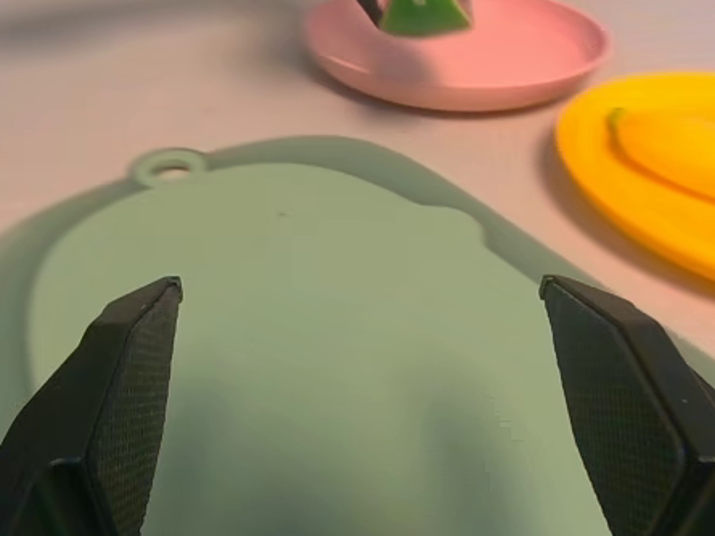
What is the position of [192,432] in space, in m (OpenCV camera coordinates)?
(-0.053, 0.053, 0.199)

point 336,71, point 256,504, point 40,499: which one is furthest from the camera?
point 336,71

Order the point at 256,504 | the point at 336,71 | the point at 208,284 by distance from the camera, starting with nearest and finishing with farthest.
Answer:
the point at 256,504 → the point at 208,284 → the point at 336,71

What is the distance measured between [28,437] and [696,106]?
0.381m

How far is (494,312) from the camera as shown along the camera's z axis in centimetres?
24.4

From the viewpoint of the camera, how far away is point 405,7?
1.021 ft

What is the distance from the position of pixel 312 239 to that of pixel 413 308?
57 millimetres

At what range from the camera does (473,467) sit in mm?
194

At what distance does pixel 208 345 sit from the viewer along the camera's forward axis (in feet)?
0.741

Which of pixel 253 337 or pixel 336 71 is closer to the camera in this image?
pixel 253 337

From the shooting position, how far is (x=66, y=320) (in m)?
0.231

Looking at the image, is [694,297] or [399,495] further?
[694,297]

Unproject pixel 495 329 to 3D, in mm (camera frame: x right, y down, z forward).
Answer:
(51, 23, 237)

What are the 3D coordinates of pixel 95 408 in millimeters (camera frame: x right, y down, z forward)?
(-36, 19, 84)

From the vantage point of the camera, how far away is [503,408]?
210 mm

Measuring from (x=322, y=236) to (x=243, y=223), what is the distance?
36 mm

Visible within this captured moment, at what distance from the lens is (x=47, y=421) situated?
0.081 meters

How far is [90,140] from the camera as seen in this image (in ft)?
1.086

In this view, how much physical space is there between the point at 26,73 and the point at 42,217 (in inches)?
6.34

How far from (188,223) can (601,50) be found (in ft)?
0.893

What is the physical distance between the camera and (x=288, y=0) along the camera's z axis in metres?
0.503

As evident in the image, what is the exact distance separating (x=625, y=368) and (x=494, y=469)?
104mm
